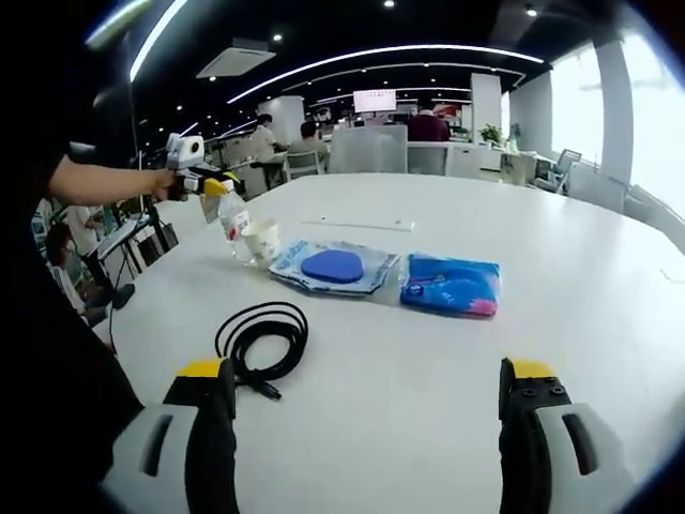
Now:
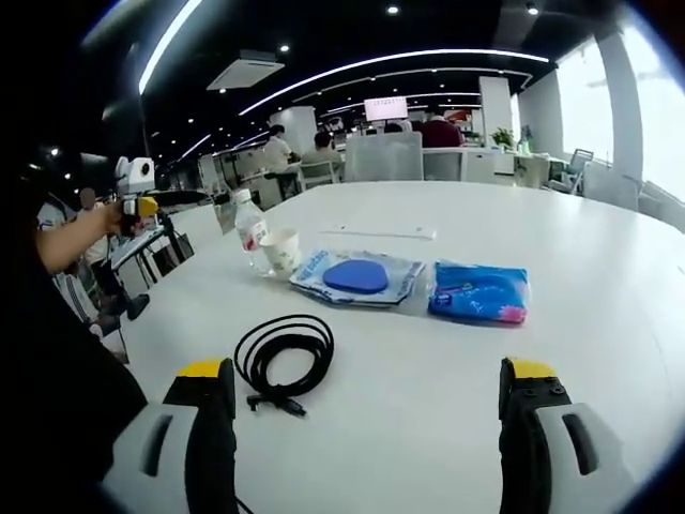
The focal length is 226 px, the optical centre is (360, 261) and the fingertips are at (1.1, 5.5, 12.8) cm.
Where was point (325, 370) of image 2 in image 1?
[300, 356]
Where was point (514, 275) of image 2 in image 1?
[486, 269]
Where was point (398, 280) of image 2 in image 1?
[373, 270]
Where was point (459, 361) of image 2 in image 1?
[429, 350]
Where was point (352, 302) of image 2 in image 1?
[328, 291]
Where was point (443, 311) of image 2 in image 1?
[415, 301]
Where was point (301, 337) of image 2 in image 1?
[277, 324]
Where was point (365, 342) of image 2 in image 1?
[339, 329]
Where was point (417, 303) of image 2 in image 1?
[390, 293]
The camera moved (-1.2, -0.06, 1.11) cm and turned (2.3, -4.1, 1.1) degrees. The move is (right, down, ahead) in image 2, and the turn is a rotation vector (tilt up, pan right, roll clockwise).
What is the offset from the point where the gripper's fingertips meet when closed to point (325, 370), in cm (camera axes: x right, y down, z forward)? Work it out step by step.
Same point in image 1: (300, 356)
Lens distortion: small
Corrected for the turn = (300, 356) rotated by (-2.3, 4.1, -1.1) degrees = (318, 366)
Parallax in x = 318 - 325 = -7 px, too small to triangulate
Depth ~ 22.9 cm
Right of the camera ~ -3.9 cm
Down from the camera ~ 12.2 cm
From the fingertips = (right, down, depth) - fingertips = (-3.9, 12.2, 22.9) - (1.1, 5.5, 12.8) = (-5.0, 6.7, 10.1) cm
Between the fingers? no
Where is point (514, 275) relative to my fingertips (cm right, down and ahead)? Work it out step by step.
Same point in image 1: (486, 269)
Lens distortion: too large to triangulate
Depth ~ 24.9 cm
Right of the camera ~ 20.3 cm
Down from the camera ~ 1.9 cm
From the fingertips = (right, down, depth) - fingertips = (20.3, 1.9, 24.9) - (1.1, 5.5, 12.8) = (19.2, -3.6, 12.1) cm
Between the fingers? no
